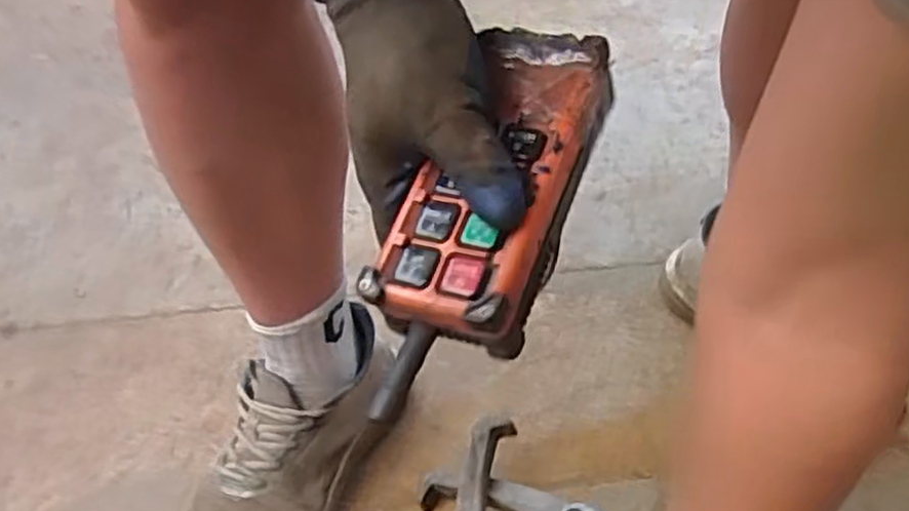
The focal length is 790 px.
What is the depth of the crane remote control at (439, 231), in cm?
35.8
